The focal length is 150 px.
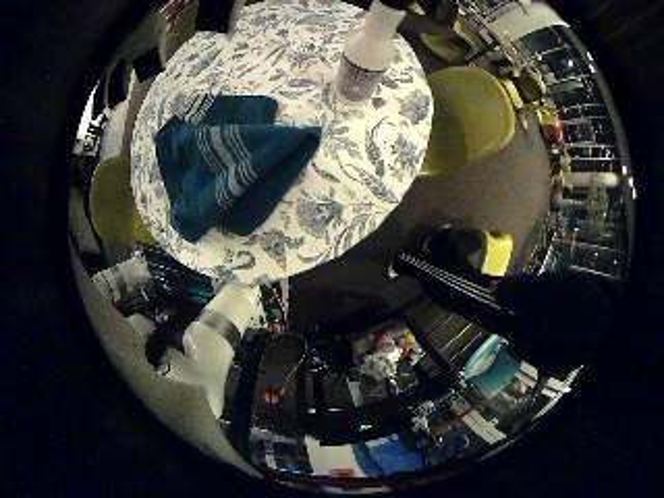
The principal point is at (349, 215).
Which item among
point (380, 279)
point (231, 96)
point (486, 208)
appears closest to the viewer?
point (231, 96)

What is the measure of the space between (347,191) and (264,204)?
0.498 feet

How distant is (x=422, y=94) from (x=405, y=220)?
100.0cm

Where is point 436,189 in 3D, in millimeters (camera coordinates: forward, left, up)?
(1225, -720, 168)

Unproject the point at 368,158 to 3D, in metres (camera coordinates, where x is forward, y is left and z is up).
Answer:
(0.307, -0.033, 0.103)

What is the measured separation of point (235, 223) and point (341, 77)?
0.309 meters

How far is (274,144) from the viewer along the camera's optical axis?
162mm

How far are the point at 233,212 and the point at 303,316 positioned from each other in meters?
1.283

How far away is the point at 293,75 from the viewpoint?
0.258 metres

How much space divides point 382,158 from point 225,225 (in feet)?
1.056

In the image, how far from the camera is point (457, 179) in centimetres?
125.4

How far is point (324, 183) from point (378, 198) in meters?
0.113

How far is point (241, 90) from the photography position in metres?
0.235

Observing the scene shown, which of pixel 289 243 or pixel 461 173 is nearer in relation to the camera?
pixel 289 243

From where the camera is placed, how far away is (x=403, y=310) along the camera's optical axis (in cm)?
128.0

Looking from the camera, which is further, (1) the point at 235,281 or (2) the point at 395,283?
(2) the point at 395,283

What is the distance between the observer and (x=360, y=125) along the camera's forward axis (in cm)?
29.8

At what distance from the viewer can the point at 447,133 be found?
22.97 inches

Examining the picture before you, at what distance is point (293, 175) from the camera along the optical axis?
0.693 feet

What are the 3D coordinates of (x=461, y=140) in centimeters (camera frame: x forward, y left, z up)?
(53.7, -46.1, 29.3)

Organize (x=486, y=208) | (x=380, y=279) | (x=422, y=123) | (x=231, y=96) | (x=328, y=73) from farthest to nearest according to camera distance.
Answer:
(x=486, y=208), (x=380, y=279), (x=422, y=123), (x=328, y=73), (x=231, y=96)

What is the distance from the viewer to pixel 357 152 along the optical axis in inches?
11.85

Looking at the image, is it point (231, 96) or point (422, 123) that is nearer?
point (231, 96)
